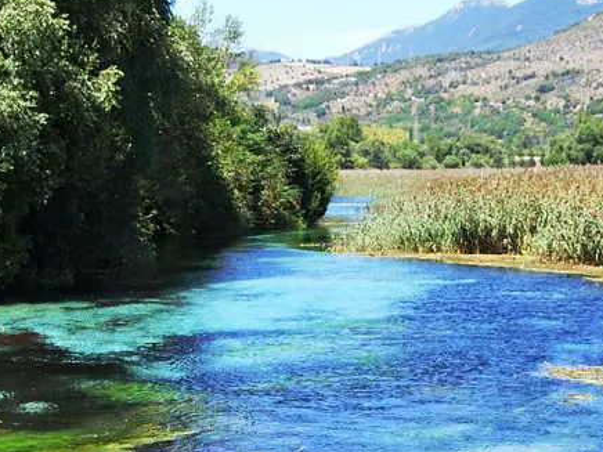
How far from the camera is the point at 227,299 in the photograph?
24.2 m

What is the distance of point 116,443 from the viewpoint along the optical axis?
460 inches

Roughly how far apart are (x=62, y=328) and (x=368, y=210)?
24.7 meters

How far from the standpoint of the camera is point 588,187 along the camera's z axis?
104 ft

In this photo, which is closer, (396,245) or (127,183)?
(127,183)

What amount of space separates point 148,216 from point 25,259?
1278 centimetres

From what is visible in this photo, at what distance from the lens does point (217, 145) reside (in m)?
48.6

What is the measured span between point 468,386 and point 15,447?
5.92 meters

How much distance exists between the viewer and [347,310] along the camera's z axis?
21948mm

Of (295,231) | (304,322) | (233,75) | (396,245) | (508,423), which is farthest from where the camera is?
(233,75)

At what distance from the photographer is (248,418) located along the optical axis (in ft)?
41.9

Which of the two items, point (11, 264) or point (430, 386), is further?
point (11, 264)

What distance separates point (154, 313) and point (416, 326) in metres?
5.63

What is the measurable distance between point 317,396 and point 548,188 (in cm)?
2058

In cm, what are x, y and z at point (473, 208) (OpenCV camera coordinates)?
(515, -54, 3254)

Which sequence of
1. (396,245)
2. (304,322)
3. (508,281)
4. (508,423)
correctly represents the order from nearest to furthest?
1. (508,423)
2. (304,322)
3. (508,281)
4. (396,245)

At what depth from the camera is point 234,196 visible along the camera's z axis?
160 ft

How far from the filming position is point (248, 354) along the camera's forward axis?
17.1 metres

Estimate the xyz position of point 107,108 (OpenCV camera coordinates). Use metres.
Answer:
(-4.11, -2.49, 23.41)

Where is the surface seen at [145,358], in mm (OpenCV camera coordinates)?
(-2380, 2035, 16859)

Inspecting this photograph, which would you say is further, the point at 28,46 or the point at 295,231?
the point at 295,231

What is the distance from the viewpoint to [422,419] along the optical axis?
496 inches

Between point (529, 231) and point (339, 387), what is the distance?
17821 millimetres
